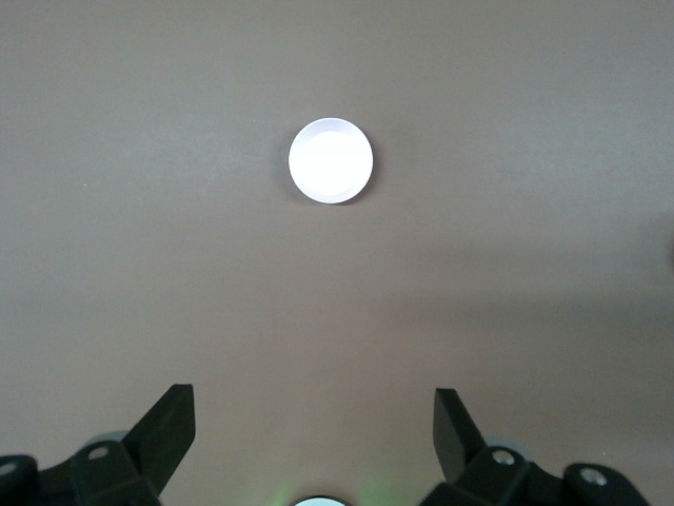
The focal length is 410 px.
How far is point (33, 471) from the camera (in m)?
0.100
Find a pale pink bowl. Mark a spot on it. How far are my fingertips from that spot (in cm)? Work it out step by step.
Where the fingertips would meet: pixel (314, 412), depth ~ 16.4 cm
Pale pink bowl: pixel (331, 160), depth ~ 62.0 cm
Forward = object depth - fingertip depth = 62.0 - 16.4 = 45.6 cm
Right of the fingertips ~ -0.3 cm
Down from the fingertips ~ -20.9 cm
Total distance = sqrt(forward**2 + right**2 + down**2) = sqrt(45.6**2 + (-0.3)**2 + (-20.9)**2) = 50.2 cm
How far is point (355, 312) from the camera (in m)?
0.656
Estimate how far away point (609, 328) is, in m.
0.654
